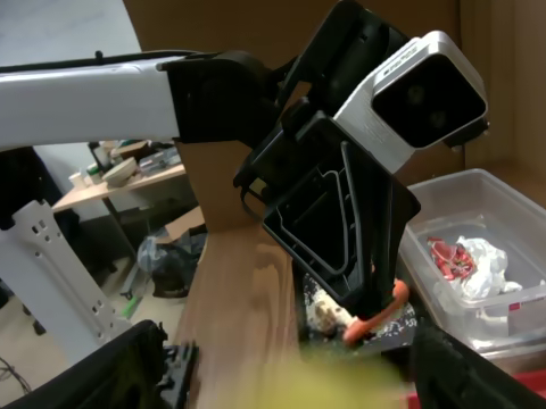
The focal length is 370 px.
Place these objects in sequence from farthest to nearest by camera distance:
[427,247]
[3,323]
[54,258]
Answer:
[3,323] → [427,247] → [54,258]

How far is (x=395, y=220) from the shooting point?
17.4cm

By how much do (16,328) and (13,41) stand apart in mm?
1748

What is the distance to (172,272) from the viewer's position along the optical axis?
6.757ft

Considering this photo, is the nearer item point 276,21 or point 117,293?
point 276,21

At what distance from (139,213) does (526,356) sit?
2.343 metres

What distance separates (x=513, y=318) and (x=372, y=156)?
0.356m

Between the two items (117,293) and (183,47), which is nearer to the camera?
(183,47)

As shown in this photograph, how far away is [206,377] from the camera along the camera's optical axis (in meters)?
0.562

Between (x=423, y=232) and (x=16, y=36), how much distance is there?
254.5 cm

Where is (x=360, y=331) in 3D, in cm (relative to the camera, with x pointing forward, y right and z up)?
(52.7, 12.6, -18.3)

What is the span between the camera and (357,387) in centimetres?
46.9

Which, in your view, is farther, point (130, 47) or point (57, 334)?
point (130, 47)

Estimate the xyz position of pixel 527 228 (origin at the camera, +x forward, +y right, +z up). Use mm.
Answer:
(540, 385, -37)

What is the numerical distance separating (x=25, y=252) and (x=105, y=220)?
2.409 metres

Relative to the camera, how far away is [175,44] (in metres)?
0.778

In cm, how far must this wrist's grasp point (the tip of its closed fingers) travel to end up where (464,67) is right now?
15.2

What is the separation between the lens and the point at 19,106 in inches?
10.85

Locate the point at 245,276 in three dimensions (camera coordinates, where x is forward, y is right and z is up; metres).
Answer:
(0.759, -0.056, -0.148)

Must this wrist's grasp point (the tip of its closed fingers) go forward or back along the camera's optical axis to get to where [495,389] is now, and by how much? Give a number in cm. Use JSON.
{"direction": "back", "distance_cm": 3.5}

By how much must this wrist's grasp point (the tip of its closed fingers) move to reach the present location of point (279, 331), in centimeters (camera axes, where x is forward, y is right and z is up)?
(50.5, 0.8, -17.2)

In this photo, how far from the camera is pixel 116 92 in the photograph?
0.262 meters

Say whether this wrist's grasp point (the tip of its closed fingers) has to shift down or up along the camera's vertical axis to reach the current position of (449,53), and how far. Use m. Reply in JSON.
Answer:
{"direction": "up", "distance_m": 0.102}

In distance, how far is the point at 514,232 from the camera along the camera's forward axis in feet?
1.898

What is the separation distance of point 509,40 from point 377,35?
2.275ft

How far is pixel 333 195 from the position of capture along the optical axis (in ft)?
0.591

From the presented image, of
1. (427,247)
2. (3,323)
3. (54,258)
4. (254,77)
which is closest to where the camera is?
(254,77)
